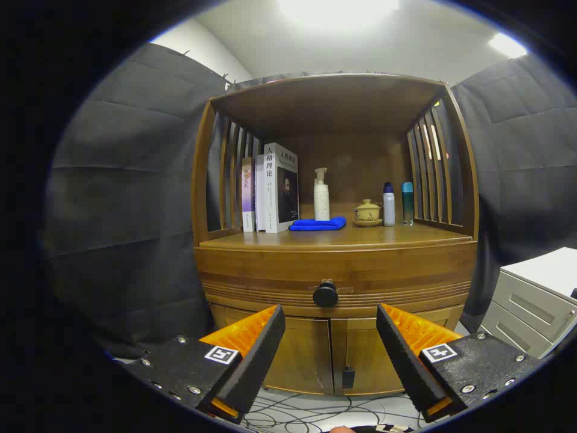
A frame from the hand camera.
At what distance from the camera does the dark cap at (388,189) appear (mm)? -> 494
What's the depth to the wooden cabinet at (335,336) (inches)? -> 11.7
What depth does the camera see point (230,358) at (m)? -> 0.065
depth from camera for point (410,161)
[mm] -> 565
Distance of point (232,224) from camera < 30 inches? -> yes
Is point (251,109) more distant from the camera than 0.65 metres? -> no
